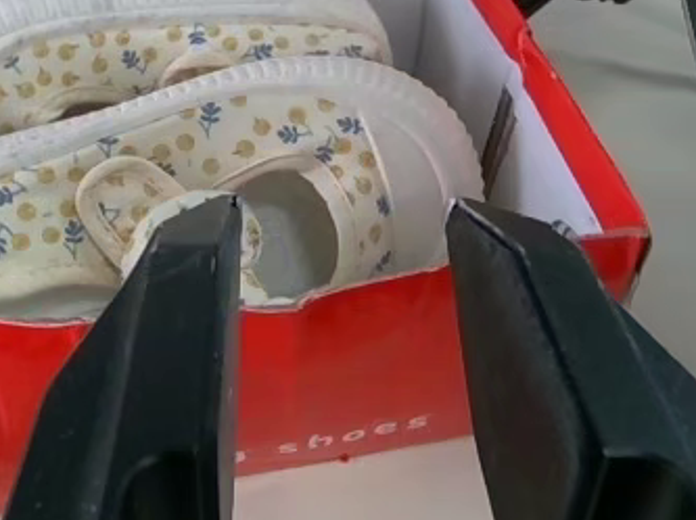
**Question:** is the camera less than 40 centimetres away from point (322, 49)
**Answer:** yes

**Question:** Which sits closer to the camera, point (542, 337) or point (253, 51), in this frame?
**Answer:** point (542, 337)

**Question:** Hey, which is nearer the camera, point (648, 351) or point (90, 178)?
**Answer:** point (648, 351)

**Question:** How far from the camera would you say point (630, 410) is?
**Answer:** 6.5 centimetres

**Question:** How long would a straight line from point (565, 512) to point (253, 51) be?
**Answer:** 18.6 centimetres

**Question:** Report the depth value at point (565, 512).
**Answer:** 6.6 centimetres

